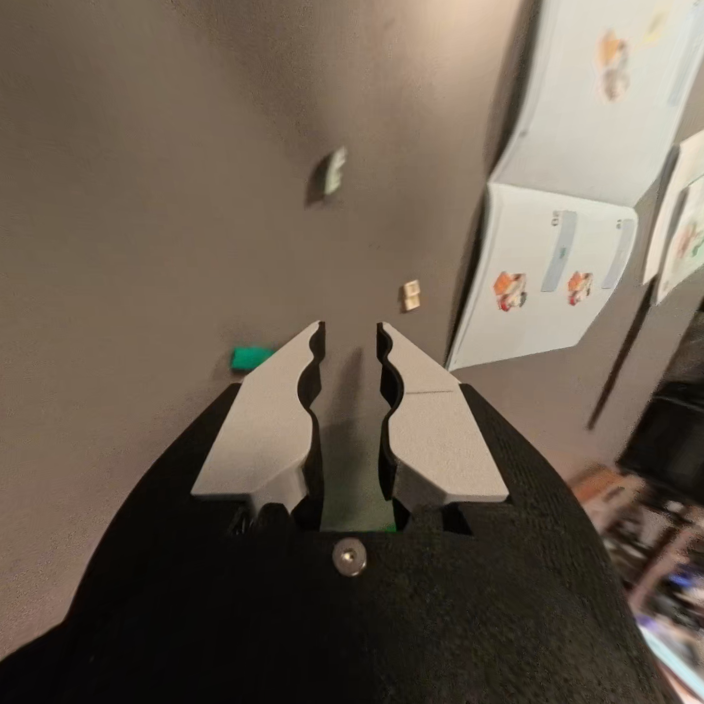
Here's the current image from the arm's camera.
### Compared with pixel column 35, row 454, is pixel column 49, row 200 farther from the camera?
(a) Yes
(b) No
(b)

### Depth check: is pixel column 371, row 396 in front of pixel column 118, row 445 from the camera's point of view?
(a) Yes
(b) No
(b)

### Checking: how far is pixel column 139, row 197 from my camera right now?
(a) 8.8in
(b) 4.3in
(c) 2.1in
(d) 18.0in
(b)

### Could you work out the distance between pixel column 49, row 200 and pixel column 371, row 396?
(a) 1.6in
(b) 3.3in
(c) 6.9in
(c)

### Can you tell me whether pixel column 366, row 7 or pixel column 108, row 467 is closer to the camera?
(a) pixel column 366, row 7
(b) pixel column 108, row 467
(a)

